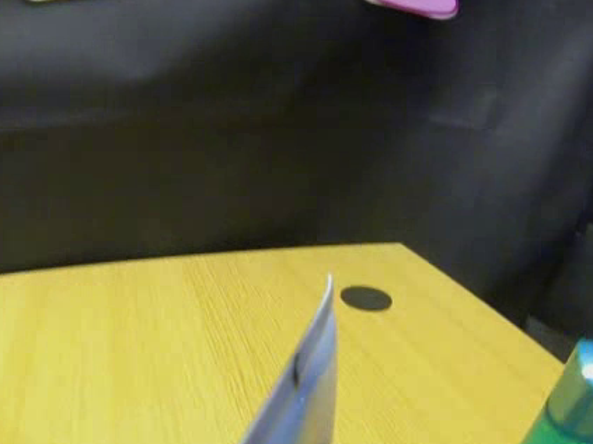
Figure out whether the wooden table at (104, 334) or pixel (226, 243) is nearer the camera. wooden table at (104, 334)
Figure out whether pixel (227, 339) or pixel (24, 280) is nearer the camera. pixel (227, 339)
Figure out whether pixel (386, 119) or pixel (532, 364) is nearer the camera. pixel (532, 364)
Work out how far pixel (482, 230) is from the camera's viewpoint. In centimeters, please. Leave out the unit. 59.8
Give me the direct distance from pixel (386, 119) to the wooden table at (104, 334). In centimeters, please. Leave out the unit. 39.8
How far away does pixel (428, 154) sit from the point where this was shot? In centimeters, please. Leave out the unit. 53.8
What's the distance between pixel (532, 364) and pixel (227, 339)? In centimeters, please. Leave out the unit. 26.8
